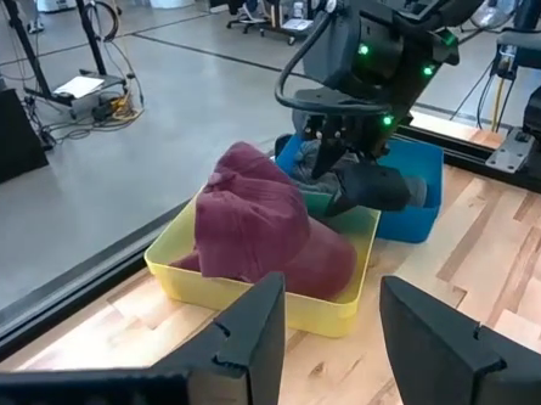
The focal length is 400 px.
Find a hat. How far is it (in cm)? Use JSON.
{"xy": [261, 237], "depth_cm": 41.9}
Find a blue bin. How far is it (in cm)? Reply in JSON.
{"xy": [415, 157], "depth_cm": 65.0}
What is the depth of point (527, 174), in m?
0.66
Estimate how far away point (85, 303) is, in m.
0.49
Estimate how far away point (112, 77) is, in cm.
275.7
